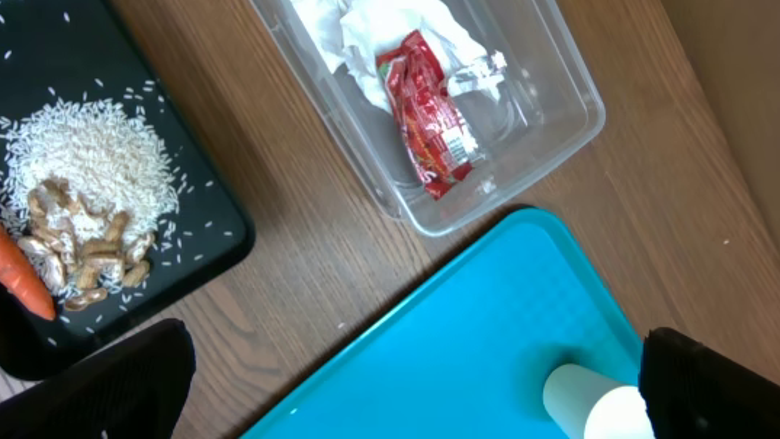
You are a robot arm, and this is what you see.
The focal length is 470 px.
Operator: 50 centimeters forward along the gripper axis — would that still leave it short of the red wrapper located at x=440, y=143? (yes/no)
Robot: No
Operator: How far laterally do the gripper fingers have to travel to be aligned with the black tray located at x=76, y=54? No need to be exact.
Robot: Left 26 centimeters
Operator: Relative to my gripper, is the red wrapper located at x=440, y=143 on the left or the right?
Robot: Right
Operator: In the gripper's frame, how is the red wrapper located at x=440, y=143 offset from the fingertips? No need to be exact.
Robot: Right 2 centimeters, down 8 centimeters, forward 30 centimeters
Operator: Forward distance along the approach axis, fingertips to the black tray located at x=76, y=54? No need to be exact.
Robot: 29 centimeters
